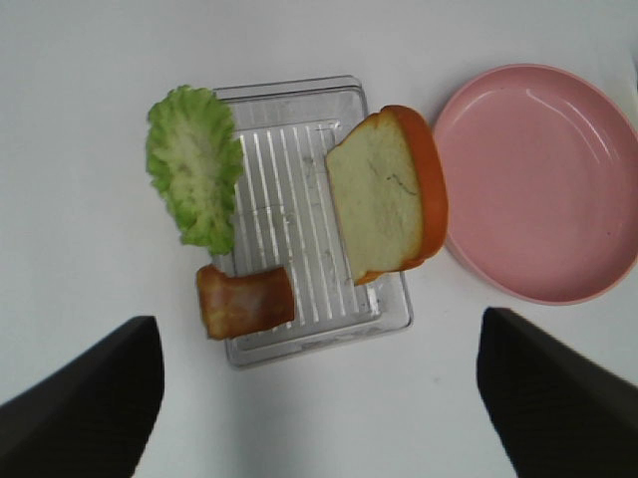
Q1. Test item: indicate whether the plate at (539, 149) is located left or right of the gripper.
A1. Going by the photo, right.

Q2. I need to center on the tray at (291, 121). Shift left or right?
A2. My answer: left.

Q3. In the left-right direction, how far is the lettuce at (193, 154) from the fingers?
A3. From here, 7.9 cm left.

